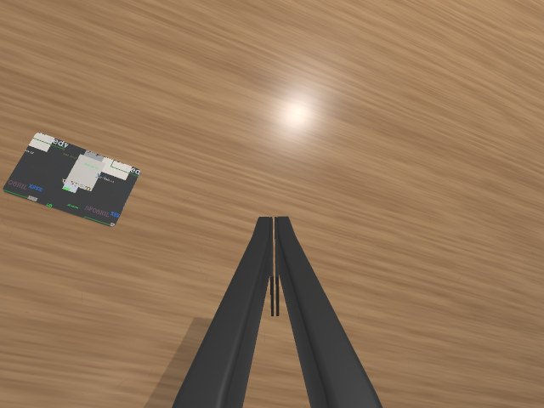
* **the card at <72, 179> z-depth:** 17.8 cm.
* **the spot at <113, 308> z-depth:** 17.3 cm.
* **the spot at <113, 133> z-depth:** 18.9 cm.
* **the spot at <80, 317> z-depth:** 16.8 cm.
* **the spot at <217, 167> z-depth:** 20.3 cm.
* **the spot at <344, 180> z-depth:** 22.7 cm.
